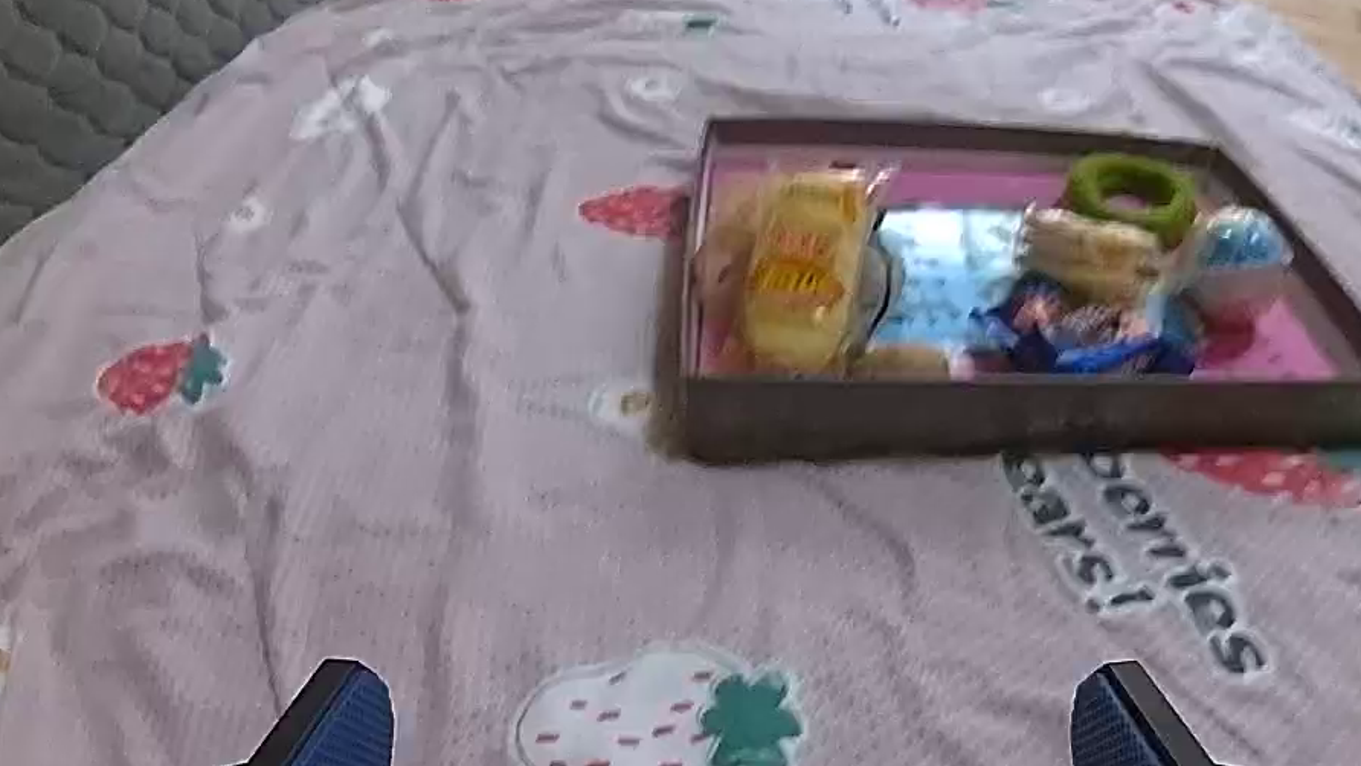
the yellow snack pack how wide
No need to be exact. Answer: Approximately 41 mm
